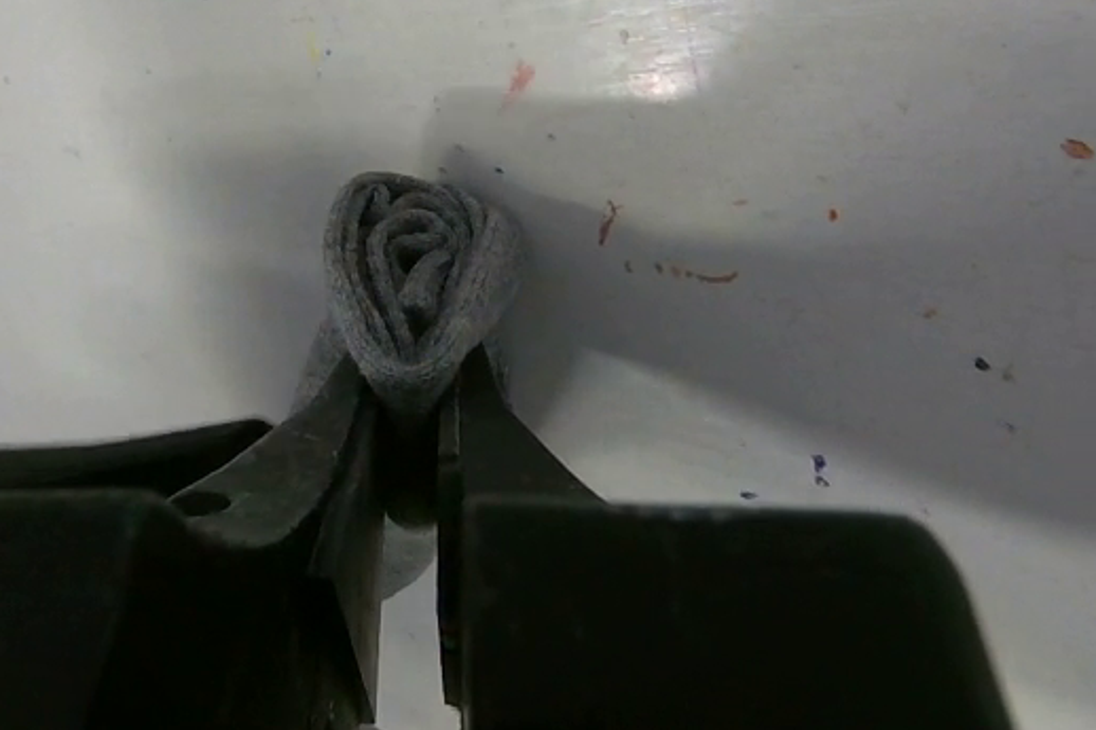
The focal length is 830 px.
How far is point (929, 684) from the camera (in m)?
0.029
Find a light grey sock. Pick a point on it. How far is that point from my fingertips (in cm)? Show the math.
Where the fingertips would meet: at (420, 350), depth ≈ 14.9 cm
Light grey sock: at (422, 257), depth ≈ 13.6 cm
Forward = object depth - fingertip depth = 13.6 - 14.9 = -1.3 cm
Right of the fingertips ≈ 0.1 cm
Down from the fingertips ≈ -1.7 cm
Total distance = √(forward² + right² + down²) = √((-1.3)² + 0.1² + (-1.7)²) = 2.1 cm
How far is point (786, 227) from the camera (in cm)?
11.7
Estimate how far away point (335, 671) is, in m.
0.060
